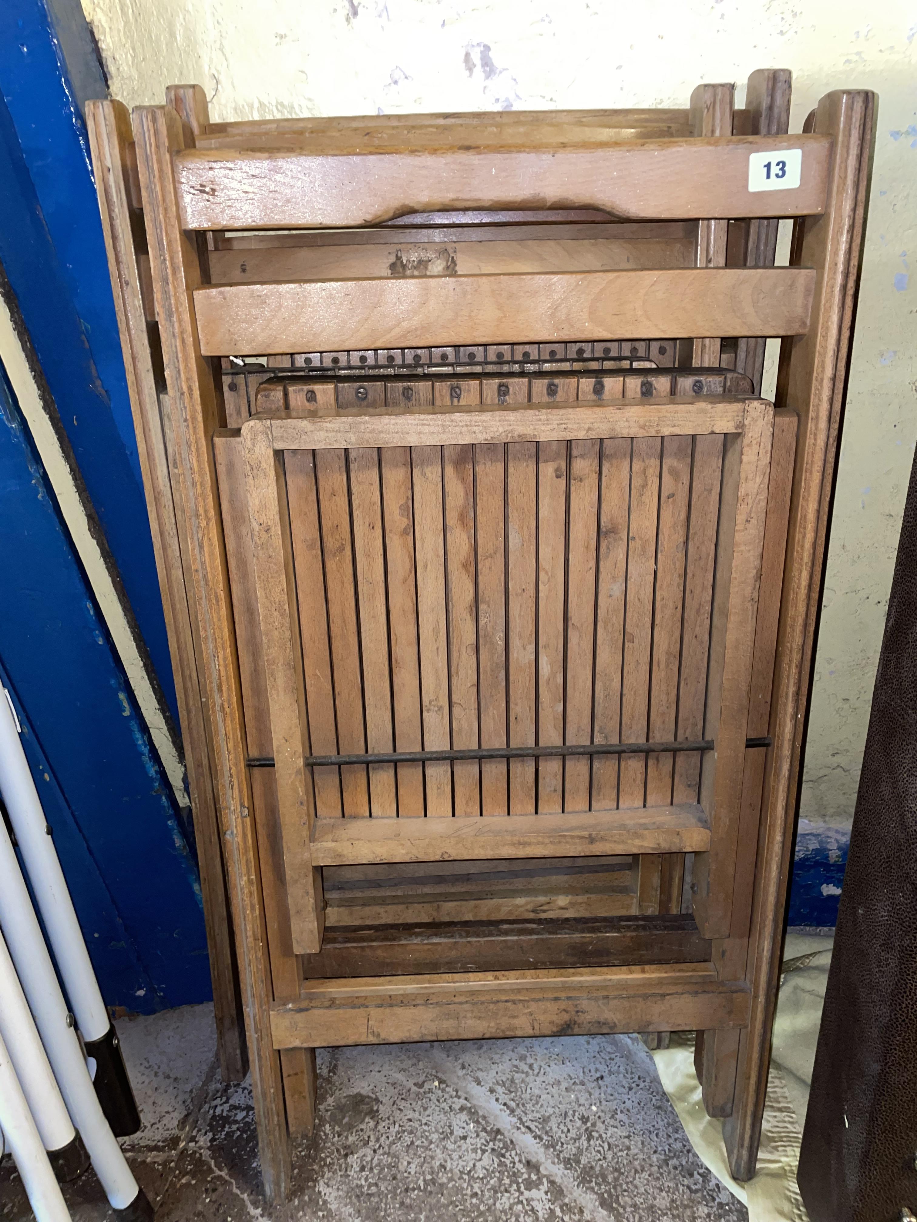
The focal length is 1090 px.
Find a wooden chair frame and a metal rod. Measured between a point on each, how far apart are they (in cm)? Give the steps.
Wooden chair frame: at (802, 546), depth ≈ 79.3 cm
Metal rod: at (488, 752), depth ≈ 85.7 cm
Offset in the image plane ≈ 27.6 cm
Depth offset = 85.7 - 79.3 = 6.4 cm
Straight-line distance = √(offset in the image plane² + depth offset²) = √(27.6² + 6.4²) = 28.3 cm
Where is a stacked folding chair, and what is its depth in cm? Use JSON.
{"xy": [492, 560], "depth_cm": 81.6}
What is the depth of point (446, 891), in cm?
102.5
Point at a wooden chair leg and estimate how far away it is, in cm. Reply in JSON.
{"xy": [717, 1070], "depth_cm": 95.3}
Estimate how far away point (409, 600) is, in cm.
82.4
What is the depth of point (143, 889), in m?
1.10
